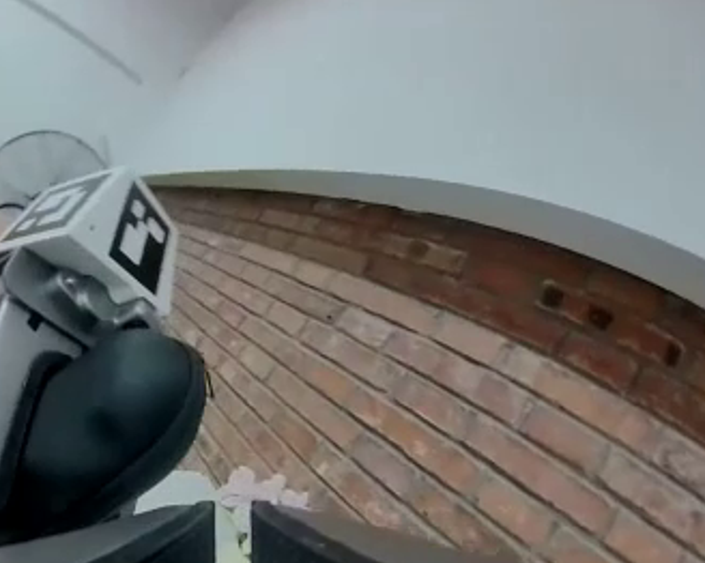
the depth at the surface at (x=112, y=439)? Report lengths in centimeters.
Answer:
7.8 cm
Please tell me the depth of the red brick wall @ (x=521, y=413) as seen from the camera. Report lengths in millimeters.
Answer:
439 mm
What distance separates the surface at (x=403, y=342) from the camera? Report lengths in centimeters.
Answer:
56.6 cm
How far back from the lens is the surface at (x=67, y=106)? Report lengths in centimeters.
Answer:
144.3 cm
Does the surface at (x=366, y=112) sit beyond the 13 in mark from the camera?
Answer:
yes
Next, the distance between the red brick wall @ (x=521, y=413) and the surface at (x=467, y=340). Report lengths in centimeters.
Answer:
13.4 cm
